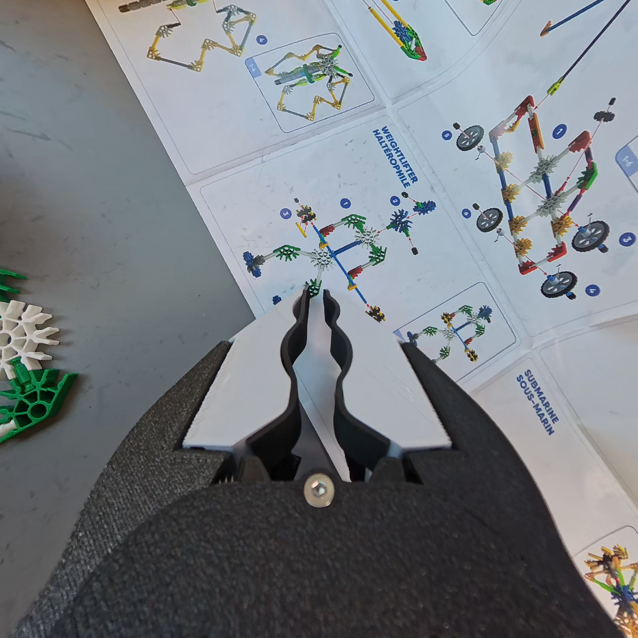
The extra depth of the spot at pixel (x=503, y=101) over the spot at pixel (x=86, y=487) is 4.1 centimetres.
The spot at pixel (x=620, y=457) appears at a camera distance of 15.7 centimetres.
The distance from the camera to the spot at pixel (x=336, y=305) is 11.8 centimetres.
The estimated distance from the spot at pixel (x=212, y=148) to the spot at pixel (x=620, y=457) is 30.3 centimetres.
In terms of distance to the camera, between the spot at pixel (x=589, y=419) and the spot at pixel (x=198, y=423) the larger belongs to the spot at pixel (x=589, y=419).
The spot at pixel (x=212, y=148) sits 16.1 centimetres from the camera.
From the spot at pixel (x=86, y=487) to the spot at pixel (x=198, y=423) it is 11.4 centimetres.
